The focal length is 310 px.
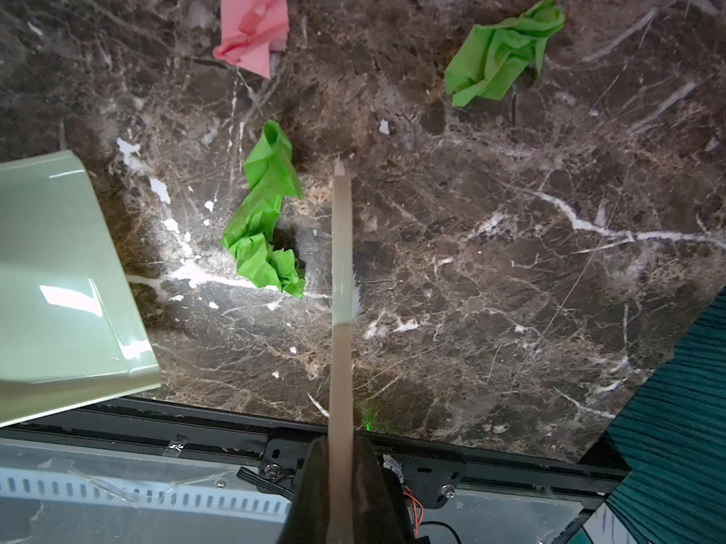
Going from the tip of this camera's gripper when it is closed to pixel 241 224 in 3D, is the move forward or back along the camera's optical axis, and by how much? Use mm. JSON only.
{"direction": "forward", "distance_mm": 87}

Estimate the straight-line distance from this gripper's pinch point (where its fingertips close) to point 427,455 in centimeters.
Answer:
23.0

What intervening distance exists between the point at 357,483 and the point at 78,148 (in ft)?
0.696

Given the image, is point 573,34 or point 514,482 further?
point 514,482

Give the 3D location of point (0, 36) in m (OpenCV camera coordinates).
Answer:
(-0.176, -0.107, 0.137)

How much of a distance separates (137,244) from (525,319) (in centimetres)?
29.0

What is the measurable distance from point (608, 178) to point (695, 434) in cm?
28.9

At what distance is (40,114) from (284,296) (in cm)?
16.3

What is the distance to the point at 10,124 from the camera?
0.149 metres

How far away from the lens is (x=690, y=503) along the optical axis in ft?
1.058

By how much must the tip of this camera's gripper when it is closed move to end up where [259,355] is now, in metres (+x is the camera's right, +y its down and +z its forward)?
(-0.072, 0.007, 0.138)

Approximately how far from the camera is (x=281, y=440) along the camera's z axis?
0.255 metres

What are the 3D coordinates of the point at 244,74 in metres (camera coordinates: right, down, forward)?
(-0.064, -0.099, 0.163)

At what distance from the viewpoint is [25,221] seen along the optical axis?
0.519 feet

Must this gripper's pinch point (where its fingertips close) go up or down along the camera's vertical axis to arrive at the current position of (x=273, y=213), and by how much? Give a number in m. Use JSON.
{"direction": "up", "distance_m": 0.087}

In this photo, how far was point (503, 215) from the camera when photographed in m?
0.221

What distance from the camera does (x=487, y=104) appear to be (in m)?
0.192

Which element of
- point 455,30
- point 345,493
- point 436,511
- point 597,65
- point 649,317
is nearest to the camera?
point 345,493

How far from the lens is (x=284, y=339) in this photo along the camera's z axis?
0.228 meters

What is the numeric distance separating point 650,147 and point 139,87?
1.026 ft

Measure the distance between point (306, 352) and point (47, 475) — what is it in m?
0.251

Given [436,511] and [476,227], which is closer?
[476,227]

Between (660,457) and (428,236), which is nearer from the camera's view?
(428,236)

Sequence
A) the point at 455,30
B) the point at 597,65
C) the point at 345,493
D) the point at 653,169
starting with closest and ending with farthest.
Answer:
the point at 345,493, the point at 455,30, the point at 597,65, the point at 653,169

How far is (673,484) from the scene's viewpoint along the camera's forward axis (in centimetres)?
33.7

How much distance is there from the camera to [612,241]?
24.4cm

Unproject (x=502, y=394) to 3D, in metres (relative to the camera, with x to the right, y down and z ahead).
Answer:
(0.125, 0.106, 0.289)
